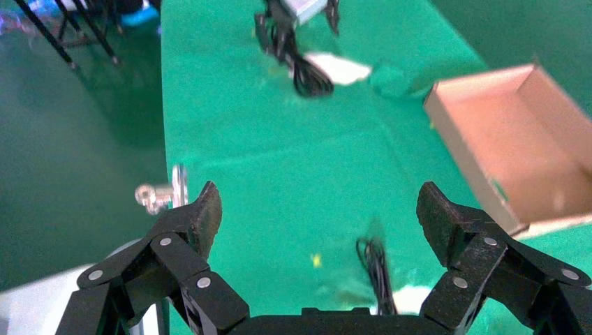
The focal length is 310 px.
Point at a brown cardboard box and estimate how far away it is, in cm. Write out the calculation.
Pixel: (514, 128)
Endpoints: (483, 73), (572, 225)
Apparent size = sqrt((572 - 483)**2 + (225 - 73)**2) = 176 px
Actual size ~ 24.8 cm
Depth = focal length * actual size / apparent size = 310 * 24.8 / 176 = 43.7 cm
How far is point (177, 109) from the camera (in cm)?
49.1
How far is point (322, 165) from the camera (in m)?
0.438
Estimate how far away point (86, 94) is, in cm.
142.3
